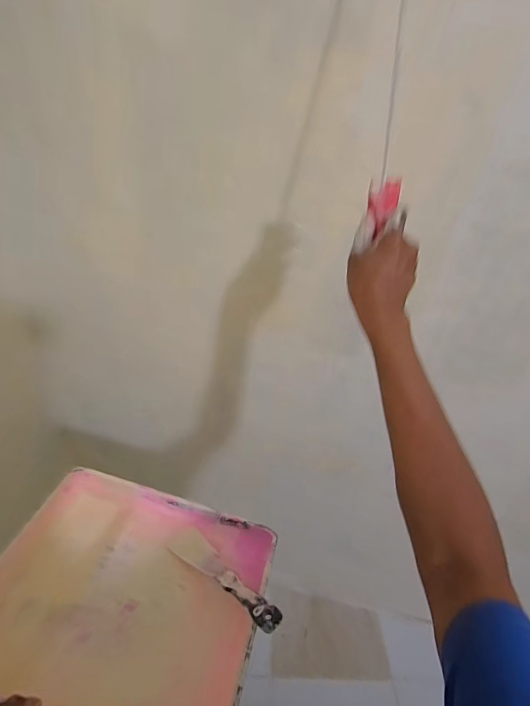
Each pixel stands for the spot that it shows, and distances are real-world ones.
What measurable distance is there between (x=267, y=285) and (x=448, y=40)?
0.441 m

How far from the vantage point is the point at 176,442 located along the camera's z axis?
1022 mm

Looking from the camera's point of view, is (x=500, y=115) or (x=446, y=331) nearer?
(x=500, y=115)

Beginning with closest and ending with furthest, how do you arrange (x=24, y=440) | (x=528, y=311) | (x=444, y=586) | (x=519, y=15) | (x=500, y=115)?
(x=444, y=586), (x=519, y=15), (x=500, y=115), (x=528, y=311), (x=24, y=440)

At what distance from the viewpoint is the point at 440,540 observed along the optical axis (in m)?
0.308

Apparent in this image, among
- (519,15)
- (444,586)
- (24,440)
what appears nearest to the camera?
(444,586)

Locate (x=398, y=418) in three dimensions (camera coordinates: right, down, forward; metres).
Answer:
(0.125, 0.062, 0.350)

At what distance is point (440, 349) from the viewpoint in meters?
0.677

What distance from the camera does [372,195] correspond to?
0.403 m

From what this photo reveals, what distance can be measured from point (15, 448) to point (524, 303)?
1046 mm

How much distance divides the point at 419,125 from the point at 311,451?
1.063 meters

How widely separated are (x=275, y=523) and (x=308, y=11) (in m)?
1.351

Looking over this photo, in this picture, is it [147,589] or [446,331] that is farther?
[446,331]

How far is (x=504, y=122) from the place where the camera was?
51.5 cm

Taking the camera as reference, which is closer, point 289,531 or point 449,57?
point 449,57

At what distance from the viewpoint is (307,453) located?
53.16 inches

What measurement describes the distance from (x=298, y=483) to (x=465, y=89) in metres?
1.193

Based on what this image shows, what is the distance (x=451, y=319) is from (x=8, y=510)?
96.8 centimetres

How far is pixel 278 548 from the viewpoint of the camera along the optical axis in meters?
1.297

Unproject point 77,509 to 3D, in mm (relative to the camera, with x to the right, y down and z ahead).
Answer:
(-290, 242, 577)

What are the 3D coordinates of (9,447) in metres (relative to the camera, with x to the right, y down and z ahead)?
(-0.537, 0.198, 0.785)

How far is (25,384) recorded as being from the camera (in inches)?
31.18

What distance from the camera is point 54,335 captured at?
808 mm
